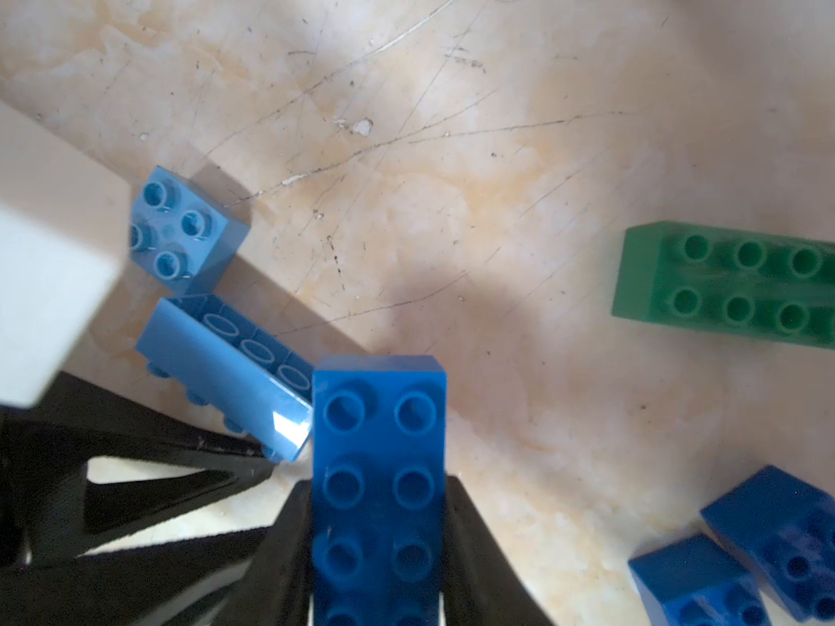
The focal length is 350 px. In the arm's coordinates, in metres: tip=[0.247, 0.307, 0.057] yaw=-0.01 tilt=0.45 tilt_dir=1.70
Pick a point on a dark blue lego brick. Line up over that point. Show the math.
Dark blue lego brick: pixel (378, 412)
Spot straight below the gripper: (374, 508)
Error right in the picture ≈ 0.002 m
Error up in the picture ≈ 0.028 m
Picture right, in the arm's axes = (cos(yaw), sin(yaw)) = (cos(-0.01), sin(-0.01)) = (1.000, -0.010)
Picture up, in the arm's axes = (-sin(yaw), cos(yaw)) = (0.010, 1.000)
Move = error right * picture right + error up * picture up = 0.002 * (1.000, -0.010) + 0.028 * (0.010, 1.000) = (0.002, 0.028) m
Goal = tip + move = (0.247, 0.307) + (0.002, 0.028) = (0.249, 0.335) m
Length of the move = sqrt(0.002^2 + 0.028^2) = 0.028 m
Already lined up (within 0.02 m)? 0.028 >= 0.02, so no
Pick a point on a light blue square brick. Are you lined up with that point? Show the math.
Light blue square brick: pixel (183, 232)
Spot straight below the gripper: (374, 508)
Error right in the picture ≈ -0.068 m
Error up in the picture ≈ 0.073 m
Picture right, in the arm's axes = (cos(yaw), sin(yaw)) = (cos(-0.01), sin(-0.01)) = (1.000, -0.010)
Picture up, in the arm's axes = (-sin(yaw), cos(yaw)) = (0.010, 1.000)
Move = error right * picture right + error up * picture up = -0.068 * (1.000, -0.010) + 0.073 * (0.010, 1.000) = (-0.067, 0.074) m
Goal = tip + move = (0.247, 0.307) + (-0.067, 0.074) = (0.180, 0.381) m
Length of the move = sqrt((-0.067)^2 + 0.074^2) = 0.100 m
Lined up (within 0.02 m)? 0.100 >= 0.02, so no
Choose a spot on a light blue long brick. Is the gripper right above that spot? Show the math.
Light blue long brick: pixel (222, 363)
Spot straight below the gripper: (374, 508)
Error right in the picture ≈ -0.050 m
Error up in the picture ≈ 0.033 m
Picture right, in the arm's axes = (cos(yaw), sin(yaw)) = (cos(-0.01), sin(-0.01)) = (1.000, -0.010)
Picture up, in the arm's axes = (-sin(yaw), cos(yaw)) = (0.010, 1.000)
Move = error right * picture right + error up * picture up = -0.050 * (1.000, -0.010) + 0.033 * (0.010, 1.000) = (-0.050, 0.034) m
Goal = tip + move = (0.247, 0.307) + (-0.050, 0.034) = (0.197, 0.341) m
Length of the move = sqrt((-0.050)^2 + 0.034^2) = 0.060 m
Lined up (within 0.02 m)? 0.060 >= 0.02, so no
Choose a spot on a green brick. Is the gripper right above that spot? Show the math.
Green brick: pixel (737, 287)
Spot straight below the gripper: (374, 508)
Error right in the picture ≈ 0.115 m
Error up in the picture ≈ 0.058 m
Picture right, in the arm's axes = (cos(yaw), sin(yaw)) = (cos(-0.01), sin(-0.01)) = (1.000, -0.010)
Picture up, in the arm's axes = (-sin(yaw), cos(yaw)) = (0.010, 1.000)
Move = error right * picture right + error up * picture up = 0.115 * (1.000, -0.010) + 0.058 * (0.010, 1.000) = (0.116, 0.057) m
Goal = tip + move = (0.247, 0.307) + (0.116, 0.057) = (0.363, 0.364) m
Length of the move = sqrt(0.116^2 + 0.057^2) = 0.129 m
Lined up (within 0.02 m)? 0.129 >= 0.02, so no
